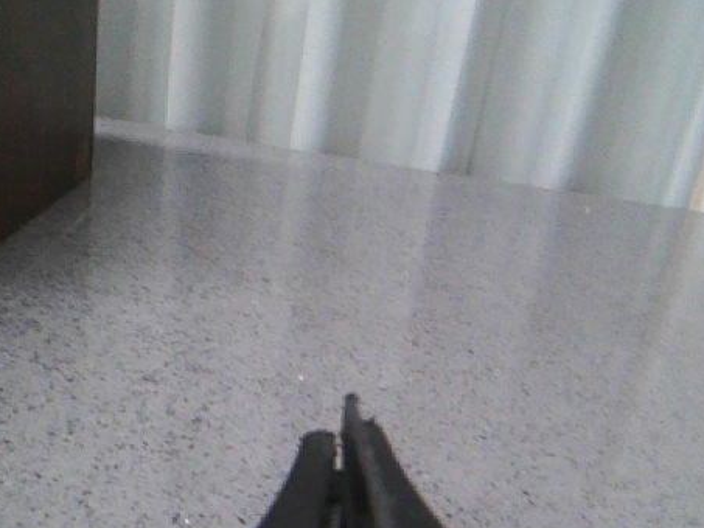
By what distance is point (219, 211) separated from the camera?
1.781 ft

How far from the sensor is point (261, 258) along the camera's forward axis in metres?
0.473

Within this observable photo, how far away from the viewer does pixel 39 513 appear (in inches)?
9.32

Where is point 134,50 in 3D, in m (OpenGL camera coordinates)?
(-0.211, 0.207, -0.745)

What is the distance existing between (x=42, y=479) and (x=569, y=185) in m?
0.651

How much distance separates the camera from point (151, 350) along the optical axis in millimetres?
343

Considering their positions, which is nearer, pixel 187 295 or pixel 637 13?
pixel 187 295

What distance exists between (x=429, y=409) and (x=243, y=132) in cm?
49.8

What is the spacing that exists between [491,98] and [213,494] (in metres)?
0.587

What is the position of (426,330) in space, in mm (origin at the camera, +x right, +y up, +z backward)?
(40, -36, -416)

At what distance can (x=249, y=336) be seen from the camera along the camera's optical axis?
37.2 cm

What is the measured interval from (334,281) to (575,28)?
1.394 feet

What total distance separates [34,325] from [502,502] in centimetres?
21.7

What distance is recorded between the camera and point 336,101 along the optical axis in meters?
0.758

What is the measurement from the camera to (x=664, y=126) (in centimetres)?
77.0

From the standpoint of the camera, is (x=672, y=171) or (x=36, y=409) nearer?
(x=36, y=409)

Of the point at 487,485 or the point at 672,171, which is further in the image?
the point at 672,171

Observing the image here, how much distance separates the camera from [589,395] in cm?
37.7

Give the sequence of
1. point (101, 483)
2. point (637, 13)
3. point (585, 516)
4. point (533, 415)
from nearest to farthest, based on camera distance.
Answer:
point (101, 483) → point (585, 516) → point (533, 415) → point (637, 13)

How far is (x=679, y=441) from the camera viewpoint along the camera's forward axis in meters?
0.349

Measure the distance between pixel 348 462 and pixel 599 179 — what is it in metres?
0.744

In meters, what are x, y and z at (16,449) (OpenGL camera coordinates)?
(-0.116, -0.064, -0.263)

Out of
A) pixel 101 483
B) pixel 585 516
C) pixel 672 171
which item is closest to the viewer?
pixel 101 483
